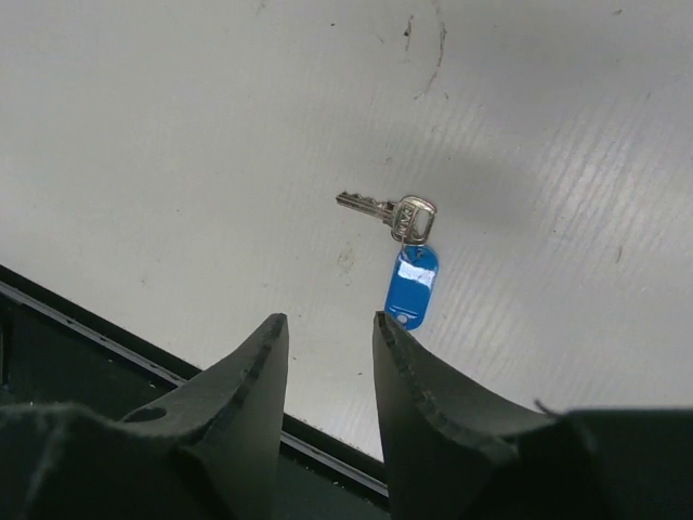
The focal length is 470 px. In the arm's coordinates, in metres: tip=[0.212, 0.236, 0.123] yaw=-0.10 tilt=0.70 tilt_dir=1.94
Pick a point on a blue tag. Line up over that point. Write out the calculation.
Blue tag: pixel (418, 262)
Where the gripper would land: (405, 247)
Offset right in the picture ≈ 0.007 m
Offset up in the picture ≈ -0.007 m
Picture right, in the arm's axes = (cos(yaw), sin(yaw)) = (cos(-0.10), sin(-0.10)) = (0.995, -0.100)
Picture up, in the arm's axes = (-sin(yaw), cos(yaw)) = (0.100, 0.995)
Move = offset right * picture right + offset up * picture up = 0.007 * (0.995, -0.100) + (-0.007) * (0.100, 0.995) = (0.006, -0.008) m
New position = tip + move = (0.212, 0.236) + (0.006, -0.008) = (0.218, 0.228) m
Distance to move = sqrt(0.006^2 + (-0.008)^2) = 0.010 m
Already lined up (within 0.02 m)? 0.010 < 0.02, so yes
